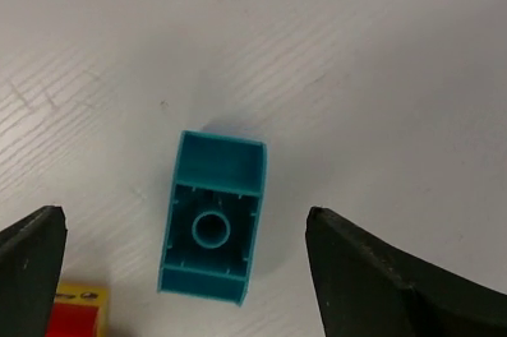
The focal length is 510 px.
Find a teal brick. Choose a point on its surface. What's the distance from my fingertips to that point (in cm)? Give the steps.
Where the fingertips would meet: at (183, 219), depth ≈ 14.9 cm
Teal brick: at (213, 231), depth ≈ 17.7 cm
Ahead = object depth - fingertip depth = 17.7 - 14.9 = 2.8 cm
Right of the fingertips ≈ 1.1 cm
Down from the fingertips ≈ 0.8 cm
Total distance = sqrt(ahead^2 + right^2 + down^2) = sqrt(2.8^2 + 1.1^2 + 0.8^2) = 3.1 cm
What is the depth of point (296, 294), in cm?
21.7
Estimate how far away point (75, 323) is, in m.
0.188
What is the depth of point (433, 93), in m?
0.207
